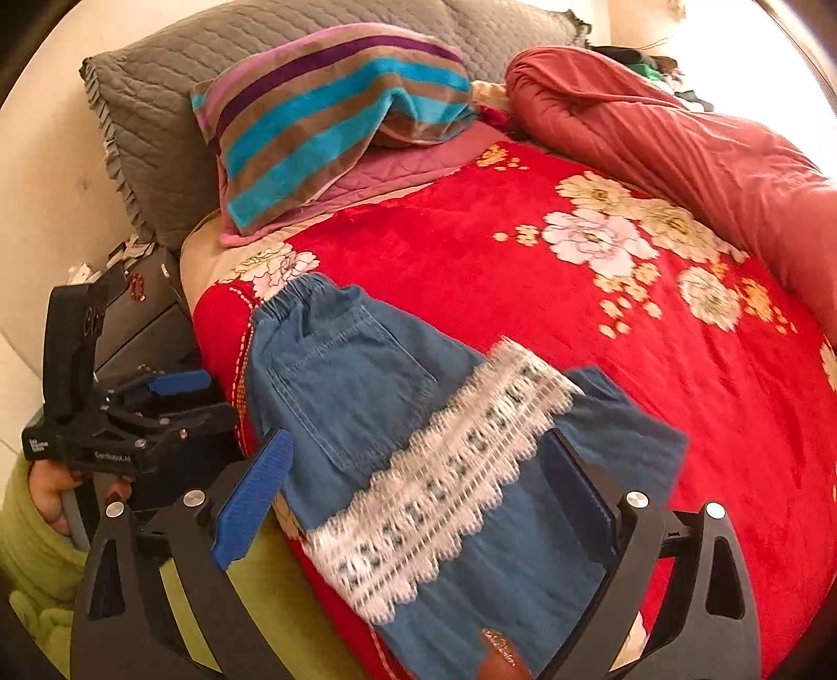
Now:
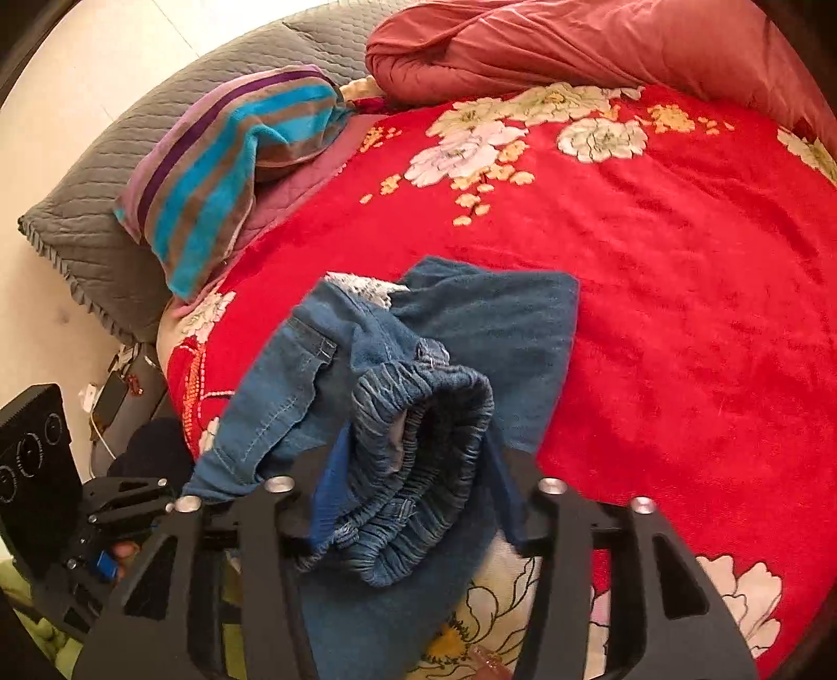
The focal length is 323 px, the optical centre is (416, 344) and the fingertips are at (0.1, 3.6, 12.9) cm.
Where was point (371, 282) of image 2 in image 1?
[550, 369]
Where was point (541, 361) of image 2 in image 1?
[659, 493]
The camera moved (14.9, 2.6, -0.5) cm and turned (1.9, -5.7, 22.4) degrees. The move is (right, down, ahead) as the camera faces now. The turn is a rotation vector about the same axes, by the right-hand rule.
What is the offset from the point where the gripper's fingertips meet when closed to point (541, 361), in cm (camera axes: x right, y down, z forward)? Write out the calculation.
Match in image 1: (659, 493)
Lens distortion: too large to triangulate
Depth by eye: about 13.3 cm
Right of the camera: about 5.5 cm
Down from the camera: about 0.7 cm
Offset = (right, down, depth) - fingertips = (5.5, 0.7, 13.3) - (0.1, 3.6, 12.9) = (5.4, -2.9, 0.4) cm
If I closed now, would that point be between the fingertips? no
